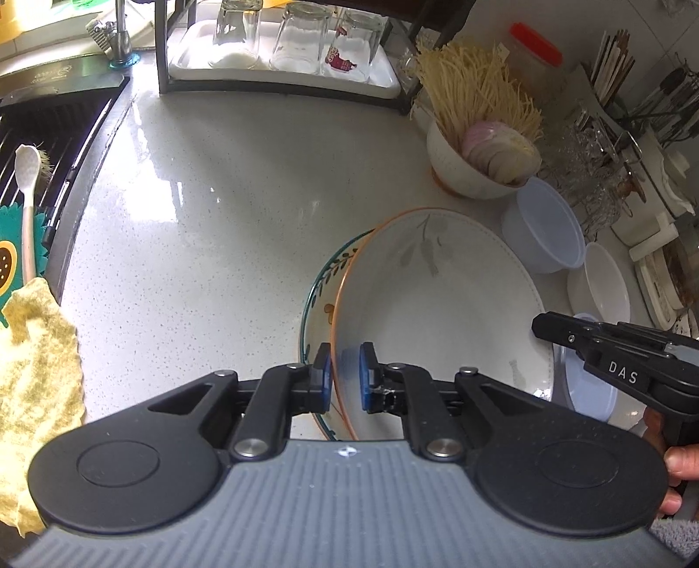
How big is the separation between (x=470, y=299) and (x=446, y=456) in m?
0.19

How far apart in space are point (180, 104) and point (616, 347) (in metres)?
0.41

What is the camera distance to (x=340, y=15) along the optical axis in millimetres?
293

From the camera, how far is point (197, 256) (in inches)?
8.78

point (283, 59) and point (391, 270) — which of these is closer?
point (391, 270)

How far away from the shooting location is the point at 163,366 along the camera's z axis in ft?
0.60

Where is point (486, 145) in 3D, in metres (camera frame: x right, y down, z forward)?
(0.115, -0.109, 0.245)

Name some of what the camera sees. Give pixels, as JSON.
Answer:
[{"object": "sink", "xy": [39, 144]}, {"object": "green-rimmed patterned plate", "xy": [316, 301]}, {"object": "yellow cloth", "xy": [39, 372]}, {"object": "glass rack", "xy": [284, 74]}]

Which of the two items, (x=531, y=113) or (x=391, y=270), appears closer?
(x=391, y=270)

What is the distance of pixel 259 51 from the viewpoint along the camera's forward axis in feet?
1.06

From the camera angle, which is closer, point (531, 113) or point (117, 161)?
point (117, 161)

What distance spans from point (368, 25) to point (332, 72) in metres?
0.07

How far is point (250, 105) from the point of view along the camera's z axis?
0.981 feet

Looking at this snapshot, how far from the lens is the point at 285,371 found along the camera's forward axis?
0.10 m

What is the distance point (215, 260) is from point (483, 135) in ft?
0.78

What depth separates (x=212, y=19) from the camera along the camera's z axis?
322mm

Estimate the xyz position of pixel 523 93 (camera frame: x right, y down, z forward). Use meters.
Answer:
(0.203, -0.211, 0.300)

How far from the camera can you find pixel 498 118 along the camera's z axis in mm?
276
